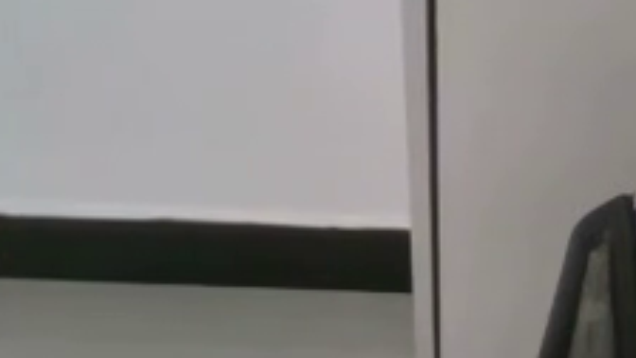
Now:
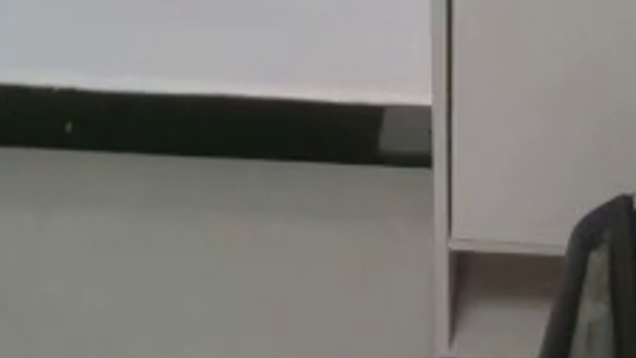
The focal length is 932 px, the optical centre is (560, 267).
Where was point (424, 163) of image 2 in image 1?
[413, 293]
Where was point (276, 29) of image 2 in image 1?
[237, 150]
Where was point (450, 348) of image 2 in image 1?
out of view
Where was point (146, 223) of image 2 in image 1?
out of view
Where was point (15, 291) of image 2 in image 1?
out of view
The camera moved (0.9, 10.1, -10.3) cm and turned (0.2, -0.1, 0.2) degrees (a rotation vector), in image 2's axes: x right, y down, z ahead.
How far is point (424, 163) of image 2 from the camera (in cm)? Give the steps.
Match in image 1: (413, 293)
Lens distortion: small
Corrected for the turn = (413, 293) rotated by (-0.2, 0.1, -0.2) degrees = (415, 297)
Parallax in y = 297 − 163 = 134 px
Pixels from centre = 297 − 267 = 30 px
Depth = (focal length × move down − pixels from centre × move ahead) ÷ parallax = (932 × 10.1 − 30 × (-10.3)) ÷ 134 = (9413.2 − (-309)) ÷ 134 = 9722.2 ÷ 134 = 72.6 cm
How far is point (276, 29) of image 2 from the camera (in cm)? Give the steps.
Match in image 1: (237, 150)
Lens distortion: small
Corrected for the turn = (237, 150) rotated by (-0.2, 0.1, -0.2) degrees = (239, 154)
Parallax in y = 154 − 29 = 125 px
Pixels from centre = 154 − 267 = -113 px
Depth = (focal length × move down − pixels from centre × move ahead) ÷ parallax = (932 × 10.1 − (-113) × (-10.3)) ÷ 125 = (9413.2 − 1163.9) ÷ 125 = 8249.3 ÷ 125 = 66.0 cm
